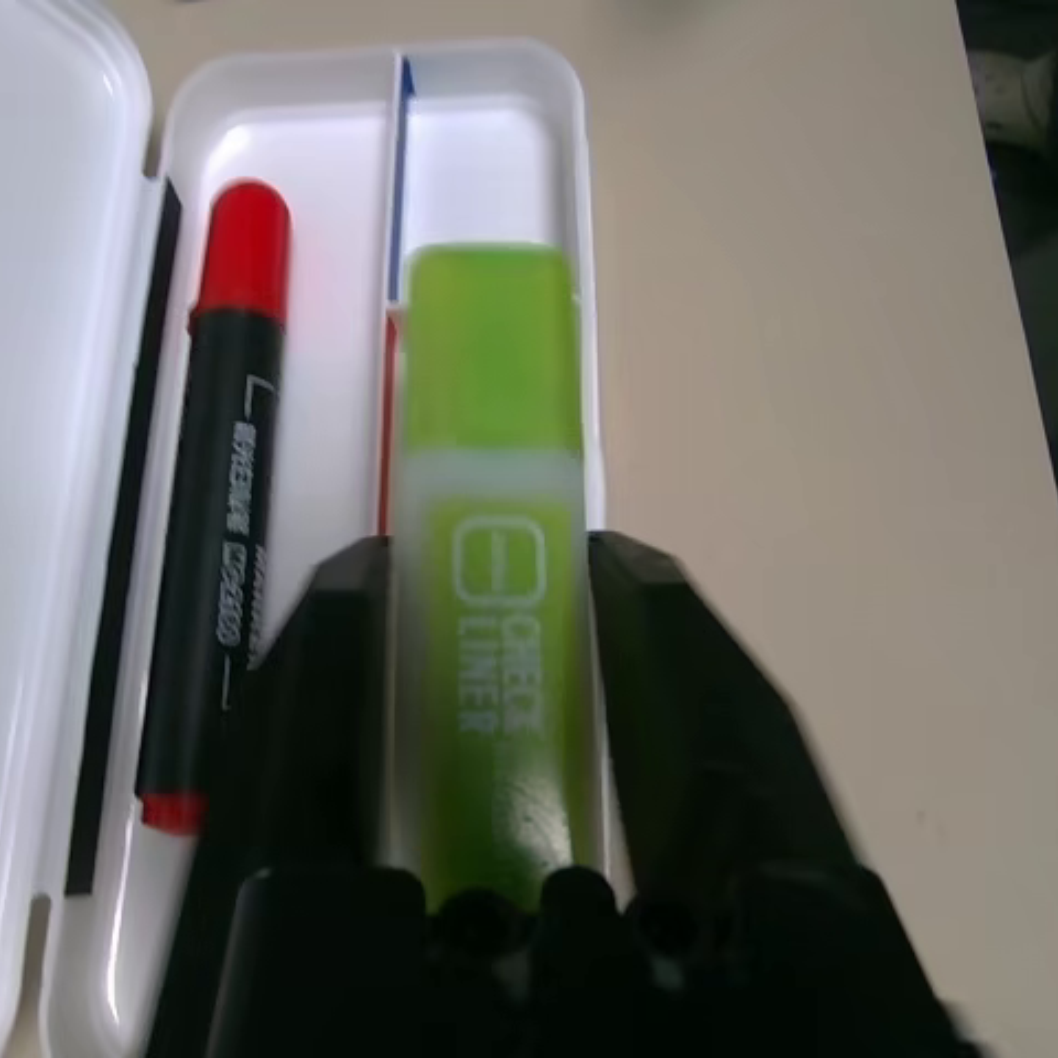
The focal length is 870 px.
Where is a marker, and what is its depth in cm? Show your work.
Location: (212, 571)
Edges: (172, 502), (266, 513)
Size in the image = √((266 - 172)² + (513 - 502)²) = 95 px
Real size ≈ 1.7 cm
Distance from the camera = focal length × real size / size in the image = 870 × 1.7 / 95 = 15.6 cm
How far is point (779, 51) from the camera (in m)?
0.195
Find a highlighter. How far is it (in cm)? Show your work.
Location: (492, 695)
Edges: (395, 576), (585, 576)
Size in the image = 585 - 395 = 190 px
Real size ≈ 2.4 cm
Distance from the camera = focal length × real size / size in the image = 870 × 2.4 / 190 = 11.0 cm
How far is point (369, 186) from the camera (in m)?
0.187
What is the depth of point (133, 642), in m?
0.156
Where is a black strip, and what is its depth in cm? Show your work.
Location: (153, 320)
Edges: (77, 892), (170, 187)
Size in the image = √((170 - 77)² + (892 - 187)²) = 711 px
Real size ≈ 14.1 cm
Distance from the camera = focal length × real size / size in the image = 870 × 14.1 / 711 = 17.3 cm
